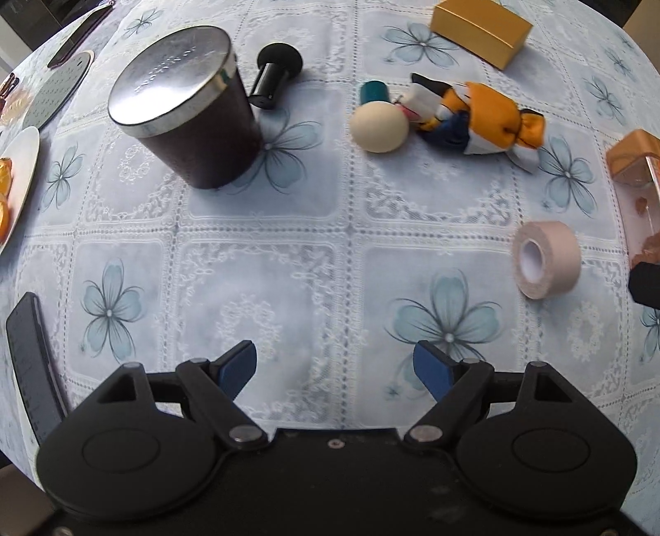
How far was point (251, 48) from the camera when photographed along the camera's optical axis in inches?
9.46

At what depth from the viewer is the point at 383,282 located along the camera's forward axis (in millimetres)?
197

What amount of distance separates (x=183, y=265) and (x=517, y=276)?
0.781 ft

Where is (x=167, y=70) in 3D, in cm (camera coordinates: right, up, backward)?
(-9.4, 11.1, -12.4)

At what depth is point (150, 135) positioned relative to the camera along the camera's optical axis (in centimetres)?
12.9

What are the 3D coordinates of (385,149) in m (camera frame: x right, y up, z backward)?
(0.033, 0.084, -0.198)

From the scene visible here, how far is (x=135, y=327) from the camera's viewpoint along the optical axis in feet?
0.641

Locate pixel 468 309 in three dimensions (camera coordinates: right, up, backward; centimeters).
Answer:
(8.7, -2.5, -19.2)

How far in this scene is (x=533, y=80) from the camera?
22.9 cm

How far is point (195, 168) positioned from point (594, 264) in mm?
317

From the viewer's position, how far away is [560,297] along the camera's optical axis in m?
0.191

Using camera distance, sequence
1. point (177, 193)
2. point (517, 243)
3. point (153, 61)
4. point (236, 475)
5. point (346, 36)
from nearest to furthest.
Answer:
point (236, 475), point (153, 61), point (517, 243), point (177, 193), point (346, 36)

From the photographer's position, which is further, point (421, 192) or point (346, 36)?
point (346, 36)

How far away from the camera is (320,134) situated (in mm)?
218

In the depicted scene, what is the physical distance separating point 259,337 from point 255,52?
0.263 m

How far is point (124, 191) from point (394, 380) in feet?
0.868

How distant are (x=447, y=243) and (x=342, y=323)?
89 mm

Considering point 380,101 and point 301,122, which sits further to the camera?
point 301,122

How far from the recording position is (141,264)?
0.204 m

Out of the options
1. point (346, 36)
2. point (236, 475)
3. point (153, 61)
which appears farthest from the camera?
point (346, 36)

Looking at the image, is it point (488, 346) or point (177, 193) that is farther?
point (177, 193)

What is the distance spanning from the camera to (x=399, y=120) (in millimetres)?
184

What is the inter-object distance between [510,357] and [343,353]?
116mm
